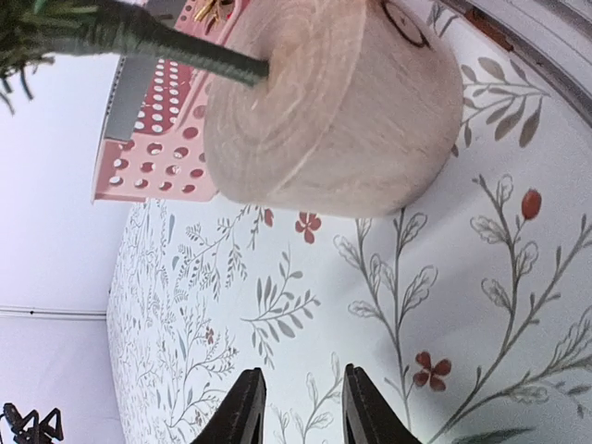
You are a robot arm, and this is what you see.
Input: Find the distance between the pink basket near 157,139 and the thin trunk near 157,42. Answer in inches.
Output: 3.4
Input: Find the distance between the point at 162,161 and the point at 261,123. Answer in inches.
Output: 4.0
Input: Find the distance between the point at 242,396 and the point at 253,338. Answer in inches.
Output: 3.6
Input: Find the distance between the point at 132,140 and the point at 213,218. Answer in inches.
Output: 3.6
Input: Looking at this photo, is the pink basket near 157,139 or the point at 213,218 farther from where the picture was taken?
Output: point at 213,218
